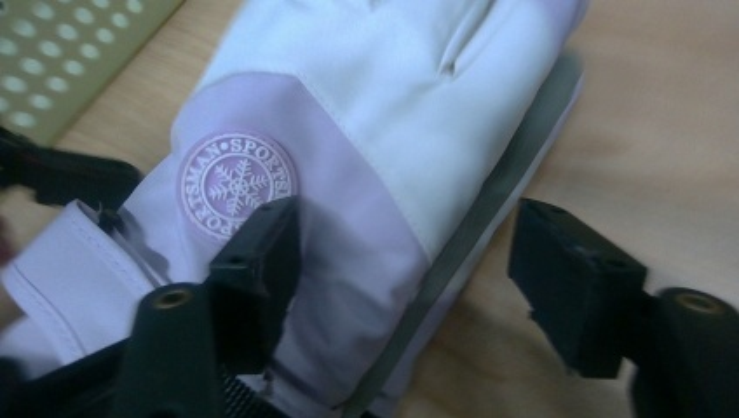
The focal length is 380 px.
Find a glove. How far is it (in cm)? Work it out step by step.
Location: (354, 108)
Edge pixels: (190, 99), (438, 251)
Span in pixels = sqrt((438 - 190)^2 + (251 - 99)^2) = 291 px
Real span: about 7.8 cm
Depth = focal length * real span / span in pixels = 380 * 7.8 / 291 = 10.2 cm
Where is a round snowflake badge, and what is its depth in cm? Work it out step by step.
Location: (237, 173)
Edge pixels: (185, 210), (278, 146)
Span in pixels = sqrt((278 - 185)^2 + (210 - 146)^2) = 113 px
Real span: about 2.8 cm
Depth = focal length * real span / span in pixels = 380 * 2.8 / 113 = 9.4 cm
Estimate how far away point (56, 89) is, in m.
0.24
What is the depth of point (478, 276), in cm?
13.5
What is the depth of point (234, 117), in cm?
9.8
